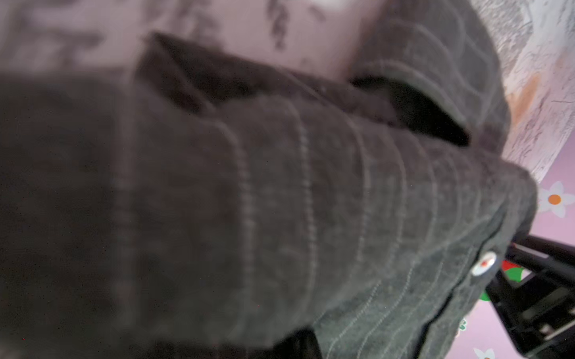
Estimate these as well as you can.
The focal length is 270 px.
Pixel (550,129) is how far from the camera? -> 291 mm
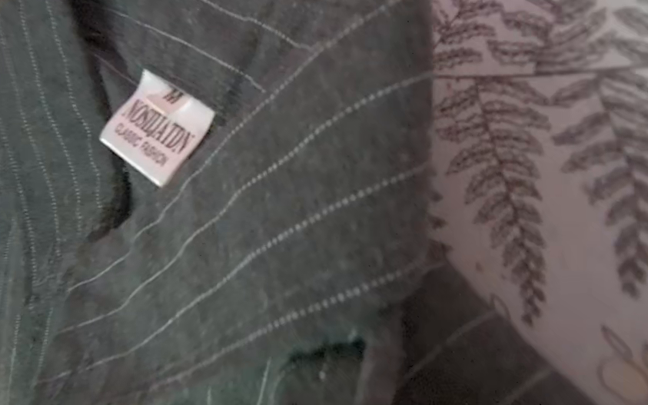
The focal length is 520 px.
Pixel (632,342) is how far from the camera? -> 91 mm
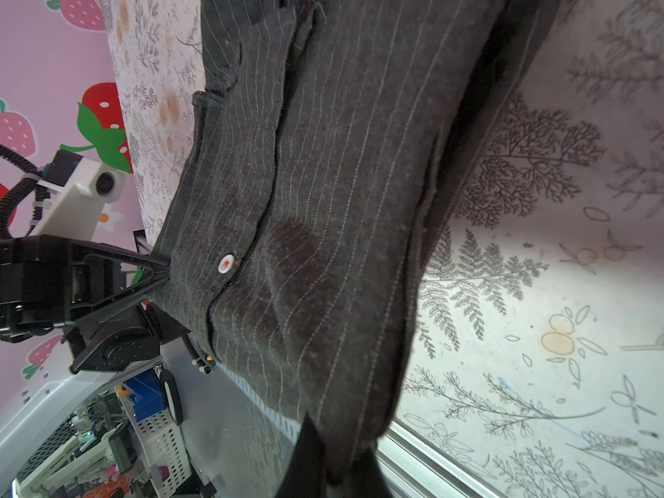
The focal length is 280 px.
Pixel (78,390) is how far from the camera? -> 343 mm
